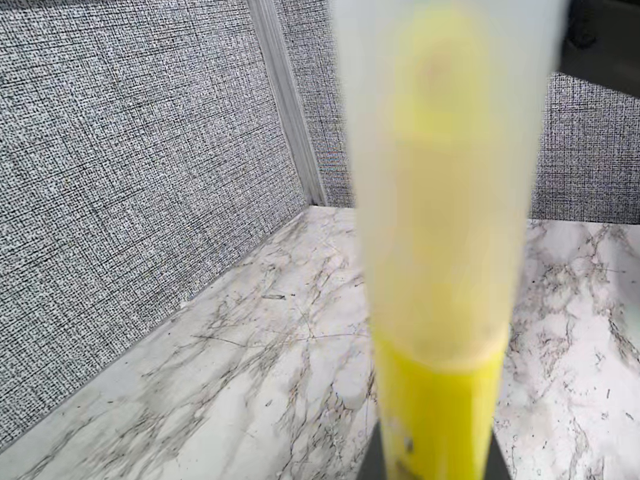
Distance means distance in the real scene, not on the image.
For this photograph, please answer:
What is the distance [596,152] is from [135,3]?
0.787 m

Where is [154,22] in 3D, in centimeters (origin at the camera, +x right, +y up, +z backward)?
(-25.8, 33.8, -72.6)

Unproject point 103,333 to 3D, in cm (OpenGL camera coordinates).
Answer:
(-30.2, -12.5, -70.7)

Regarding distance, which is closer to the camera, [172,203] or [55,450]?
[55,450]

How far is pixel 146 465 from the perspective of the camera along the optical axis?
19.44 inches

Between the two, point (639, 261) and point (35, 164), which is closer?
point (639, 261)

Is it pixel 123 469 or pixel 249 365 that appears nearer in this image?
pixel 123 469

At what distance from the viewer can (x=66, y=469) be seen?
52.8 centimetres

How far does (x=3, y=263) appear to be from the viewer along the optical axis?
625 millimetres

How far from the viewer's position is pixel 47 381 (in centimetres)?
65.8

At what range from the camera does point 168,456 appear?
0.493m

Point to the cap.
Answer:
(455, 106)

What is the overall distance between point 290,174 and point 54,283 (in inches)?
18.65

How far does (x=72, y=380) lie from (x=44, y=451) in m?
0.127

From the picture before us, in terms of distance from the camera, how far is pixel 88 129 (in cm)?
67.6

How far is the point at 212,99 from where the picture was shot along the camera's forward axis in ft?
2.698

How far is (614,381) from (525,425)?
0.111 m

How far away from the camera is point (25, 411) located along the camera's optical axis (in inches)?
25.18
